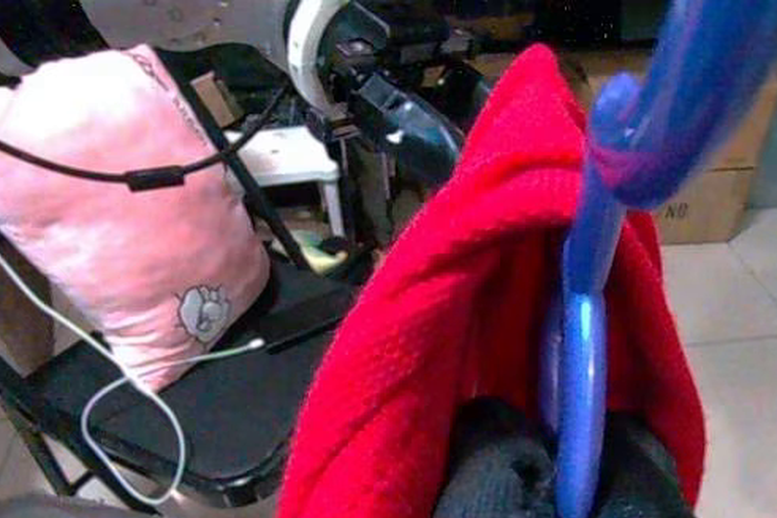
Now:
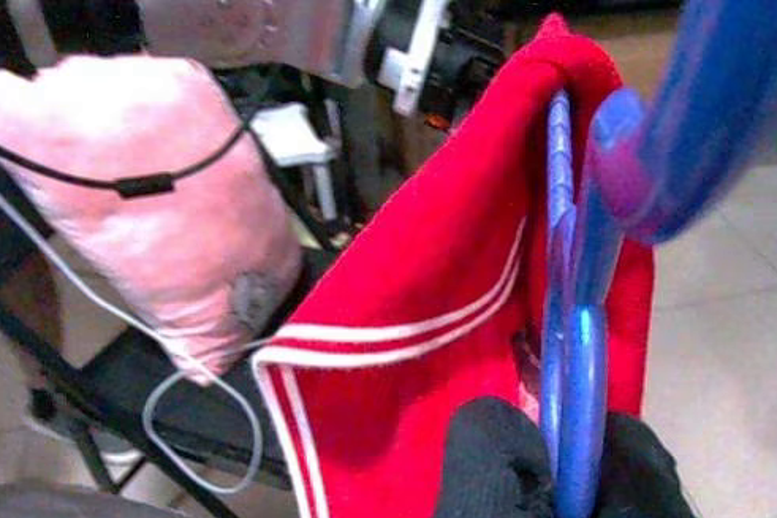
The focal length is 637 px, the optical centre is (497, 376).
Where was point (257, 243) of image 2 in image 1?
[211, 258]
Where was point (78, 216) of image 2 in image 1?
[22, 222]
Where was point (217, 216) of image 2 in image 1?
[168, 230]
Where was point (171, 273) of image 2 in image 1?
[116, 282]
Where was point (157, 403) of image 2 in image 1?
[96, 409]
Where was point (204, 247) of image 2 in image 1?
[152, 259]
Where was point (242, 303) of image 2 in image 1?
[192, 316]
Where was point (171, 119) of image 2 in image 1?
[125, 133]
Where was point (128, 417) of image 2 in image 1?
[67, 421]
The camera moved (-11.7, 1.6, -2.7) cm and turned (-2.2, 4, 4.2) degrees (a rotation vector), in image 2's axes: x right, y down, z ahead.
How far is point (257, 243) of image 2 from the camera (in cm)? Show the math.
In image 1: (211, 258)
Lens distortion: small
Corrected for the turn = (211, 258) rotated by (2.2, -4, -4.2) degrees = (144, 252)
Disparity in x = 144 - 257 = -113 px
Pixels from centre = 144 - 497 = -353 px
Depth = (focal length · move right - pixels from centre · move ahead) / disparity = (637 · (-11.7) - (-353) · (-2.7)) / (-113) = (-7452.9 - 953.1) / (-113) = -8406 / (-113) = 74.4 cm
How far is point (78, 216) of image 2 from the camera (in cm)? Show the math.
In image 1: (22, 222)
Lens distortion: small
Corrected for the turn = (22, 222) rotated by (2.2, -4, -4.2) degrees = (-68, 226)
Disparity in x = -68 - 78 = -146 px
Pixels from centre = -68 - 497 = -565 px
Depth = (focal length · move right - pixels from centre · move ahead) / disparity = (637 · (-11.7) - (-565) · (-2.7)) / (-146) = (-7452.9 - 1525.5) / (-146) = -8978.4 / (-146) = 61.5 cm
